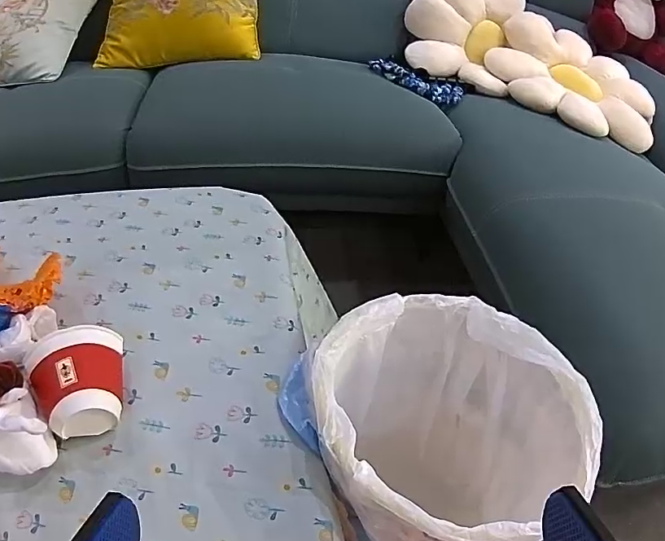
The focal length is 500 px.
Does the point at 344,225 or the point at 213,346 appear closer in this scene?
the point at 213,346

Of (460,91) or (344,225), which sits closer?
(460,91)

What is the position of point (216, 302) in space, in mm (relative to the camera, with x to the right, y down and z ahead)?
(-112, 29, 483)

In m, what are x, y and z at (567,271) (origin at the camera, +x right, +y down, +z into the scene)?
(0.357, -0.008, 0.715)

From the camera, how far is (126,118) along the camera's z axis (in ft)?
3.150

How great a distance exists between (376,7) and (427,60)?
0.241 metres

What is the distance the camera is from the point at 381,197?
110.5 centimetres

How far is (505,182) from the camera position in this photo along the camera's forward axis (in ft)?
3.031

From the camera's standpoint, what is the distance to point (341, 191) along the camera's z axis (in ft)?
3.528

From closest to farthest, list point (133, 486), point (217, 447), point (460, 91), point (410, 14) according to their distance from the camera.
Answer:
1. point (133, 486)
2. point (217, 447)
3. point (460, 91)
4. point (410, 14)

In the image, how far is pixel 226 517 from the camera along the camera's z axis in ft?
1.035

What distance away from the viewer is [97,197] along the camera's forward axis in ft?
1.989

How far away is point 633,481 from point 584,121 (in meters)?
0.960

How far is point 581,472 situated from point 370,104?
899 millimetres

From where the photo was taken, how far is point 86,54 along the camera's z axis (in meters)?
1.191

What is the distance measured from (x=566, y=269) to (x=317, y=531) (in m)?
0.579

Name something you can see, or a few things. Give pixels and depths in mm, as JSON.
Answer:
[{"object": "white-lined waste bin", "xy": [458, 430], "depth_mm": 531}]

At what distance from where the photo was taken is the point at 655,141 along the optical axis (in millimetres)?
1275
